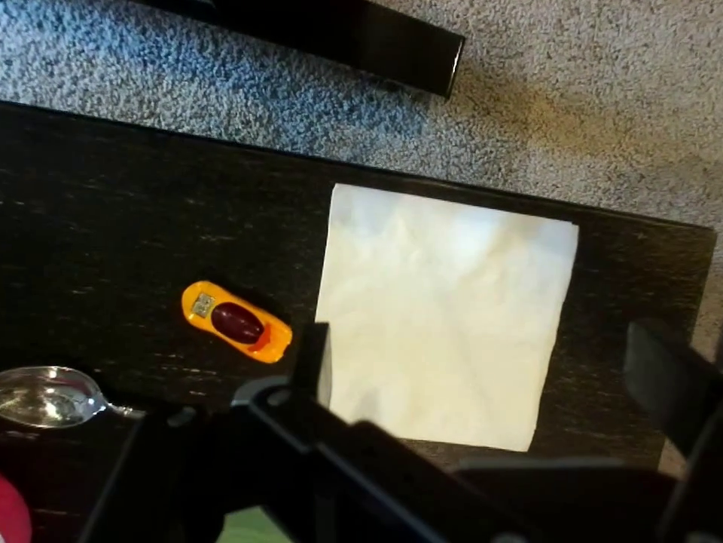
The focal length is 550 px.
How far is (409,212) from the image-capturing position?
0.361 m

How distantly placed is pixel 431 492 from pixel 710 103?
0.883m

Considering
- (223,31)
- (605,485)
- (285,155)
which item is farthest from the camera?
(223,31)

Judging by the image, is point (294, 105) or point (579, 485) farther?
point (294, 105)

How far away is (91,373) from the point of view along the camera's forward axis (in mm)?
371

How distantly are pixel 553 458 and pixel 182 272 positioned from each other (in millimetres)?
286

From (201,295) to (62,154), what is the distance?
4.79 inches

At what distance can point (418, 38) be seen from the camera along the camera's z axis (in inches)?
25.24

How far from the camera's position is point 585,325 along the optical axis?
373 mm

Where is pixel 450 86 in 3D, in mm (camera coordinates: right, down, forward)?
(111, -229, 684)

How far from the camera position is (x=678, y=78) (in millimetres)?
765

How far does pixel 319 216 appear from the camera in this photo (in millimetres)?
360

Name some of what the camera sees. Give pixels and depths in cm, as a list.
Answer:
- spoon (46, 397): 36.0 cm
- napkin (445, 317): 37.1 cm
- black table (79, 226): 35.7 cm

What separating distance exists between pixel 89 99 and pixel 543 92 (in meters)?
0.629

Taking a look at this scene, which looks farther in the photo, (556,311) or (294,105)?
(294,105)

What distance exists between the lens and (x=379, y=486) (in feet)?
0.272

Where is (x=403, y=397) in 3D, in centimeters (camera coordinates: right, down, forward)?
(2.9, 8.6, 37.9)

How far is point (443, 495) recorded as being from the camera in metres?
0.079
